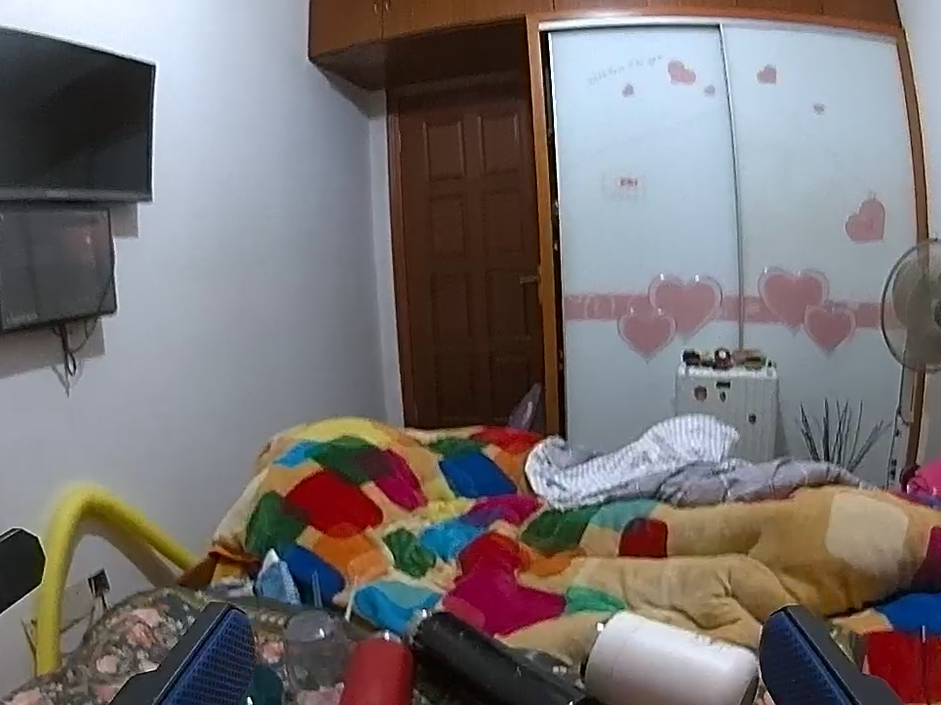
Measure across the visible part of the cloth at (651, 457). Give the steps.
Real size ~ 45.2 cm
Opposite edges: (526, 479), (733, 444)
Apparent size = sqrt((733 - 526)**2 + (479 - 444)**2) = 210 px
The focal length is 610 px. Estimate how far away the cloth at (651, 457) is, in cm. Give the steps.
Distance from the camera = focal length * real size / apparent size = 610 * 45.2 / 210 = 131.3 cm
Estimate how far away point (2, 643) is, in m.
1.008
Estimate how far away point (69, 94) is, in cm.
104.2
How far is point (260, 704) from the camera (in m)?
0.448
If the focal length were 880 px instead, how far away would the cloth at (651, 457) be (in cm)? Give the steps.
Distance from the camera = focal length * real size / apparent size = 880 * 45.2 / 210 = 189.4 cm
